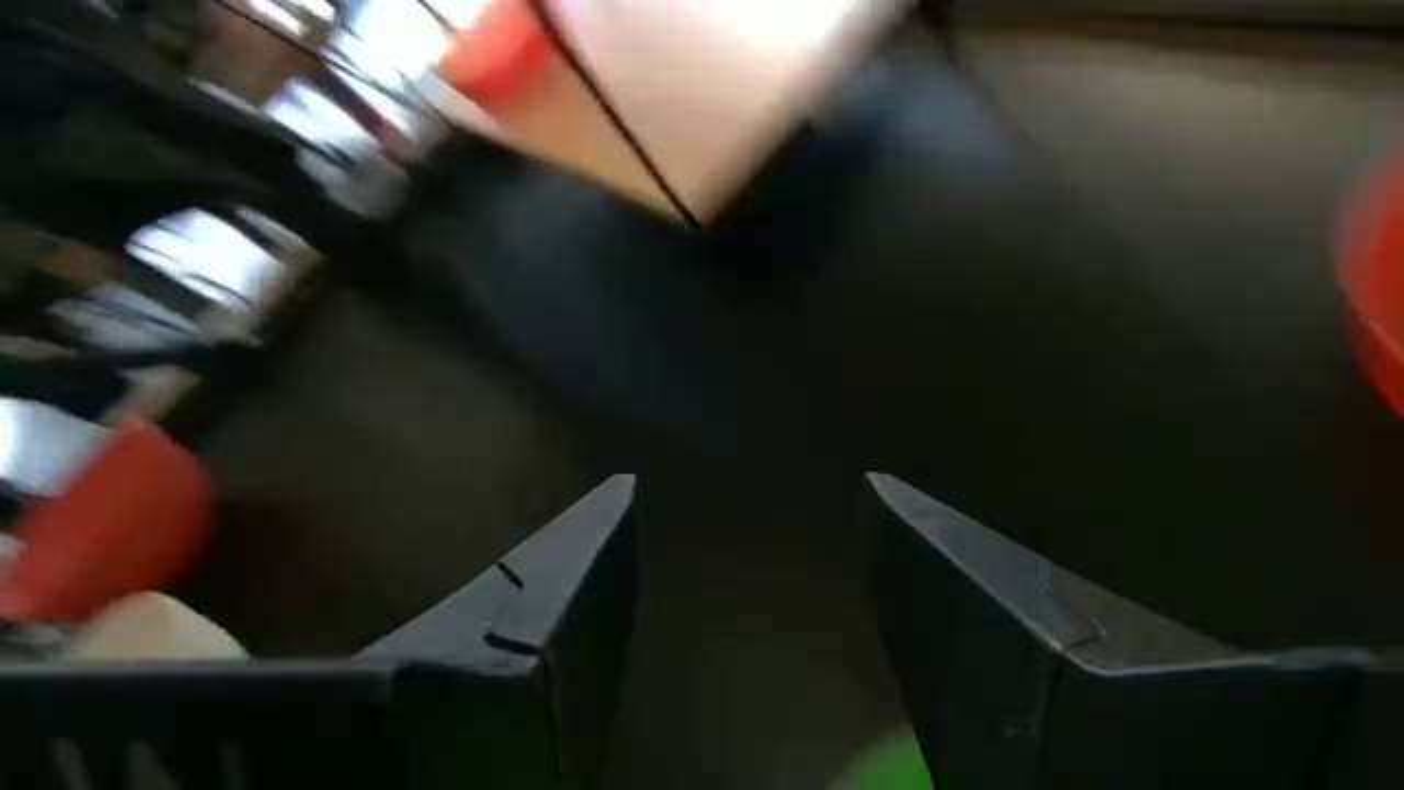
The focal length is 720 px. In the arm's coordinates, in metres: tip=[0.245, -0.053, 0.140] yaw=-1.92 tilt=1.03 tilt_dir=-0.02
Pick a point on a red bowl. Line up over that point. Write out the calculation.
Red bowl: at (1372, 242)
Spot straight below the gripper: (956, 695)
Offset right in the picture ≈ 0.151 m
Offset up in the picture ≈ 0.120 m
Picture right, in the arm's axes = (cos(yaw), sin(yaw)) = (cos(-1.92), sin(-1.92)) = (-0.342, -0.940)
Picture up, in the arm's axes = (-sin(yaw), cos(yaw)) = (0.940, -0.342)
Move = offset right × picture right + offset up × picture up = 0.151 × (-0.342, -0.940) + 0.120 × (0.940, -0.342) = (0.061, -0.183) m
Target = tip + move = (0.245, -0.053) + (0.061, -0.183) = (0.306, -0.236) m
Distance to move = √(0.061² + (-0.183)²) = 0.193 m
Already lined up (within 0.02 m)? 0.193 ≥ 0.02, so no
